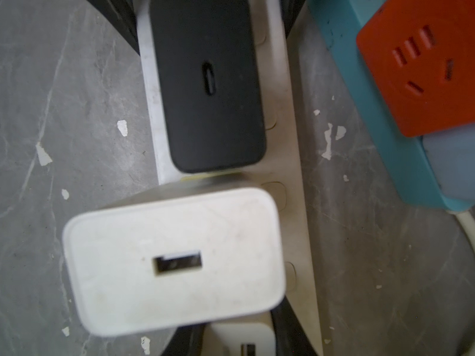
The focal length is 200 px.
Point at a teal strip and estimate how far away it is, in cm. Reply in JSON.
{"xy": [392, 147], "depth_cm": 12.5}
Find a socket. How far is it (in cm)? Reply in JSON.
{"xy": [300, 190], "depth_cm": 10.9}
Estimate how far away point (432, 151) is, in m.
0.104
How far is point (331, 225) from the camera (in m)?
0.142
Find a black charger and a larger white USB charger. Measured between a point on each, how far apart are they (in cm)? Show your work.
Black charger: pixel (207, 86), depth ≈ 5.8 cm
Larger white USB charger: pixel (173, 261), depth ≈ 5.2 cm
Offset in the image plane ≈ 4.6 cm
Depth offset = 5.8 - 5.2 = 0.6 cm
Straight-line distance = sqrt(offset in the image plane^2 + depth offset^2) = sqrt(4.6^2 + 0.6^2) = 4.6 cm
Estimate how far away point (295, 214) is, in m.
0.110
